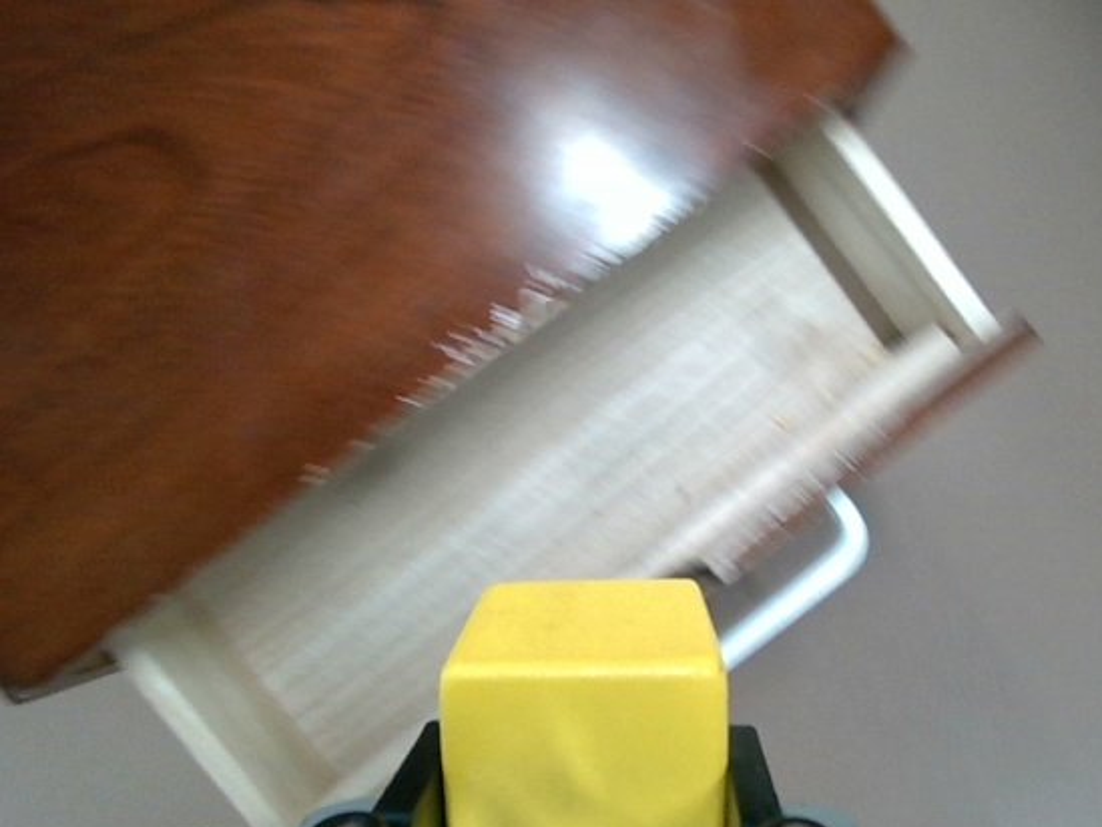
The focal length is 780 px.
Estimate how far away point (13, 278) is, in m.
0.235
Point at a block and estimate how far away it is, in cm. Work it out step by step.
Pixel: (581, 771)
Edges: (440, 754), (727, 744)
Size in pixels = √((727 − 440)² + (754 − 744)²) = 287 px
True size ≈ 5.0 cm
Distance = focal length × true size ÷ size in pixels = 780 × 5.0 ÷ 287 = 13.6 cm
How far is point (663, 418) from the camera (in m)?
0.324
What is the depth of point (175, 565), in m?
0.231
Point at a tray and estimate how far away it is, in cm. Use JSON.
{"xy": [561, 522], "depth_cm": 32.1}
